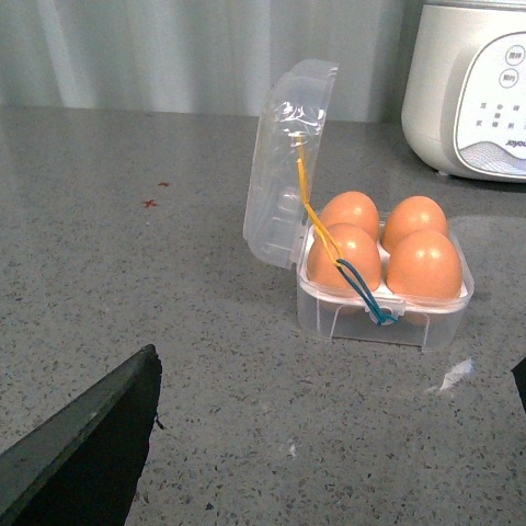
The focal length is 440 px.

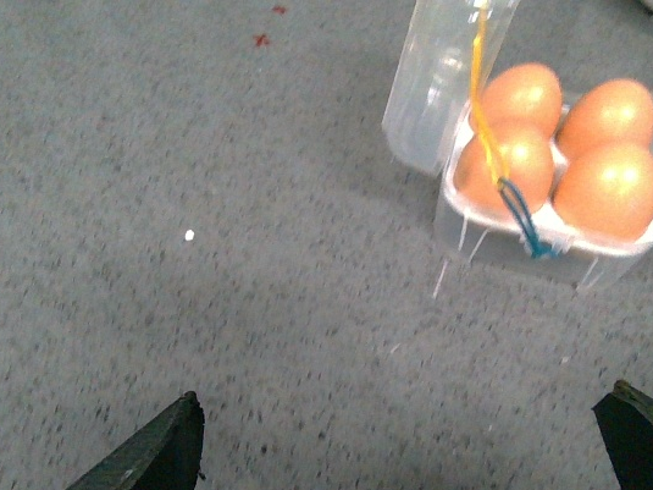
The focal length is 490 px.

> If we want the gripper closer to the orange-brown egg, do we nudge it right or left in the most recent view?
Right
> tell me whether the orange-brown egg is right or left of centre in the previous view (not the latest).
Right
